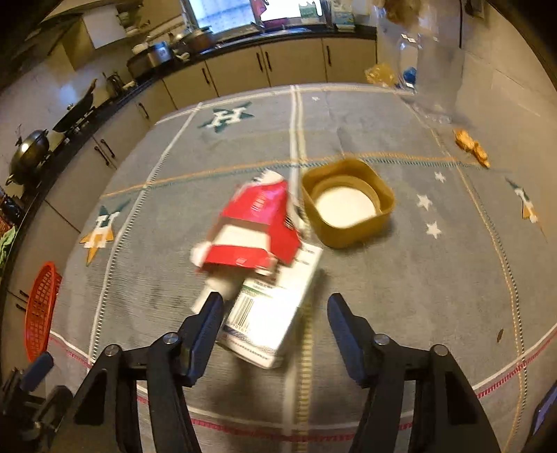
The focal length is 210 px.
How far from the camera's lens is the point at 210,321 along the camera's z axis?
0.295 ft

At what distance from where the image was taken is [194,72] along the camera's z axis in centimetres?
101.2

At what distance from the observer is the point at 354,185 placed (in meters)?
0.176

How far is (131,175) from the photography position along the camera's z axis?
0.938 feet

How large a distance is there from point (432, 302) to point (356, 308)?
0.200ft

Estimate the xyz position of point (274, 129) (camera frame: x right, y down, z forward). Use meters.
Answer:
(0.000, -0.151, 0.264)

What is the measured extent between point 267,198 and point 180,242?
0.339 ft

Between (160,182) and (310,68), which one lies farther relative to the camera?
(310,68)

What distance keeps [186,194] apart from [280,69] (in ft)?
4.182

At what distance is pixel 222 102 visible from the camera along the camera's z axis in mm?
367

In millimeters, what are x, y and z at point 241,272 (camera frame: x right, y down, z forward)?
(-21, 20, 131)

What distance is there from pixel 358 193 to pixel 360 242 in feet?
0.156

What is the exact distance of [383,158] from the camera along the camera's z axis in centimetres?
20.2

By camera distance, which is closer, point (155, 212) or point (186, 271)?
point (186, 271)

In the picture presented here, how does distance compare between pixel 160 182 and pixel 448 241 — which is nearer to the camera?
pixel 448 241

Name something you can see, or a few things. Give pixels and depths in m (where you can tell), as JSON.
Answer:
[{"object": "white barcoded box", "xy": [267, 313], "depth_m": 0.109}, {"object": "grey star-patterned tablecloth", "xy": [383, 296], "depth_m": 0.132}, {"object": "gold wrapper", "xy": [472, 146]}, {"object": "square tan lid", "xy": [347, 201], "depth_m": 0.173}]

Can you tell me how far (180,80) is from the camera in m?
1.052

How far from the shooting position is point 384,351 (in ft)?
0.212
